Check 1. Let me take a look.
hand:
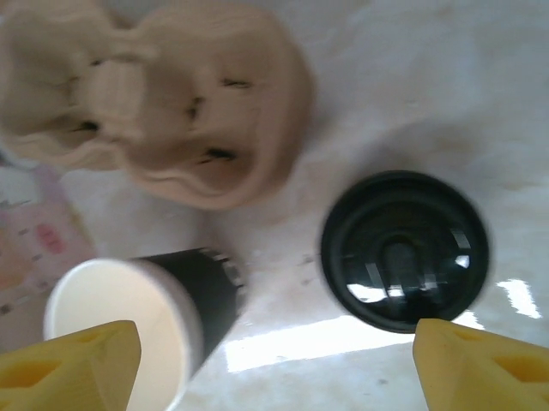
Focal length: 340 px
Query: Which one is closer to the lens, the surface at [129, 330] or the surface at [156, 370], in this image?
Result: the surface at [129, 330]
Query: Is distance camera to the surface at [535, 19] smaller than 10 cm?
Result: no
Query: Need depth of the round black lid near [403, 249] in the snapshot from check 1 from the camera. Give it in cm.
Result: 17.6 cm
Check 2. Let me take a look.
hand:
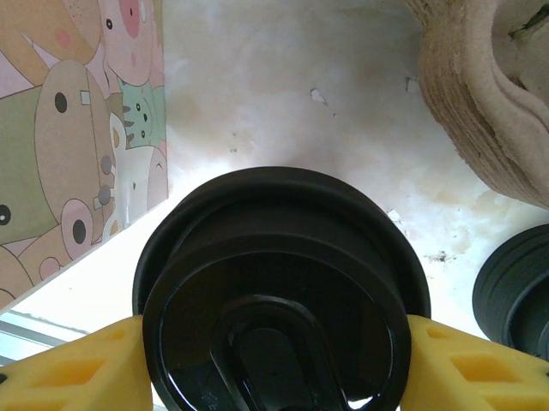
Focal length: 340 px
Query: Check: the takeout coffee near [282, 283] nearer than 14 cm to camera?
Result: yes
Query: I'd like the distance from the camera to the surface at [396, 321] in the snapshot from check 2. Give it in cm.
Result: 8.0 cm
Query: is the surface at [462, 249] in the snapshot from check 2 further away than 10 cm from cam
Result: yes
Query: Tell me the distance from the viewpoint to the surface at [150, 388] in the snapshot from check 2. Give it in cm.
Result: 9.0 cm
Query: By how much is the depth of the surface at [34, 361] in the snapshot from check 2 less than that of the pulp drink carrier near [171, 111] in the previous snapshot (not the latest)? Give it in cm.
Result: 13.9 cm
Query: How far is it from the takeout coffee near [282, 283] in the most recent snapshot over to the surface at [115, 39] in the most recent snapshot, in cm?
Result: 12.3 cm
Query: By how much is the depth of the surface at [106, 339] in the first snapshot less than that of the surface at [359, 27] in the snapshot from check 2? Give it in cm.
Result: 9.8 cm
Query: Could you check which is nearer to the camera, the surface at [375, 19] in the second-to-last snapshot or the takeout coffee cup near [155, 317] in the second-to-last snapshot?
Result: the takeout coffee cup near [155, 317] in the second-to-last snapshot
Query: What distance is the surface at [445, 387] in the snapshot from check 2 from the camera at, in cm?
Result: 6.6 cm
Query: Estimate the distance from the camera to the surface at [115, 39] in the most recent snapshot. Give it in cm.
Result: 13.6 cm
